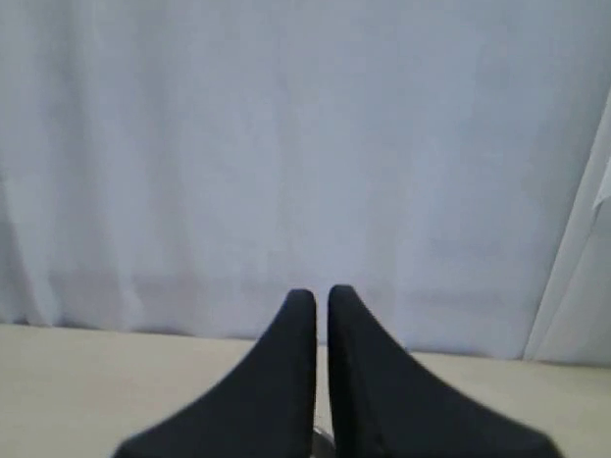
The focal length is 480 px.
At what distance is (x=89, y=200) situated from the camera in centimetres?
82.9

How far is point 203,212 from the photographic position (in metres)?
0.820

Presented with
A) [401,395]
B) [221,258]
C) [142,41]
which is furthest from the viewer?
[221,258]

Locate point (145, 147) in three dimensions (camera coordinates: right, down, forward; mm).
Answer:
(-260, -132, 781)

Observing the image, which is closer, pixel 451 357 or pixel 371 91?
pixel 371 91

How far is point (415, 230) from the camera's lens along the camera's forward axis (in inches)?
31.50

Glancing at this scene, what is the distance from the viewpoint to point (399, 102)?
71.9 centimetres

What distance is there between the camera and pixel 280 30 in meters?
0.693

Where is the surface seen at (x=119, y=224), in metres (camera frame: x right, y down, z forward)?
(-0.324, -0.009, 0.843)

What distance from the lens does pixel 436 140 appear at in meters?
0.737

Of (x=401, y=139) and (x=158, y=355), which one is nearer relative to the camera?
(x=401, y=139)

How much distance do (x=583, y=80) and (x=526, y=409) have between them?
50.0 centimetres

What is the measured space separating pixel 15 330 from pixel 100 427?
33.8cm

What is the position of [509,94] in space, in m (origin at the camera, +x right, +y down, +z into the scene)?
(0.296, -0.195, 0.702)

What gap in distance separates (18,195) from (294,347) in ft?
2.957

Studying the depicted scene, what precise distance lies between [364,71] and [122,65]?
36.8 cm

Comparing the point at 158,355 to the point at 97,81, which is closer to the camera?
the point at 97,81

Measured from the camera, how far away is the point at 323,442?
65.3 centimetres

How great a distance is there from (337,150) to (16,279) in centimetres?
64.5

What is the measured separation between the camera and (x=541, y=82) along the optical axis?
0.692 metres

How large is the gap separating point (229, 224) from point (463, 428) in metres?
0.782

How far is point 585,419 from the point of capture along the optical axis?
2.488 ft

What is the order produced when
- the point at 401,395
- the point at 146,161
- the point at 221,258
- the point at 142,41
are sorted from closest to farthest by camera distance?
the point at 401,395 → the point at 142,41 → the point at 146,161 → the point at 221,258
